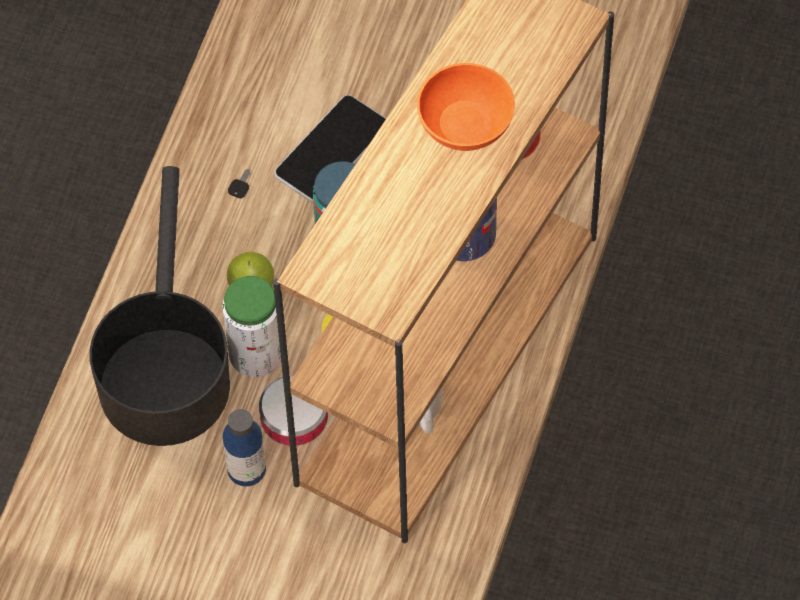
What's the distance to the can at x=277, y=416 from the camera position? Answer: 3.93 metres
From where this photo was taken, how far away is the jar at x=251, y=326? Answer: 3.88 metres
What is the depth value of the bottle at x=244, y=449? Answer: 3.84 metres
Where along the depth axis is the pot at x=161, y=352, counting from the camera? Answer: 4.01 metres
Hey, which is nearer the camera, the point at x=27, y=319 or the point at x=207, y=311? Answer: the point at x=207, y=311
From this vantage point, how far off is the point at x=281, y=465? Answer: 3.94 metres
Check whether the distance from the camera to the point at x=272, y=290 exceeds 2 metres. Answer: yep
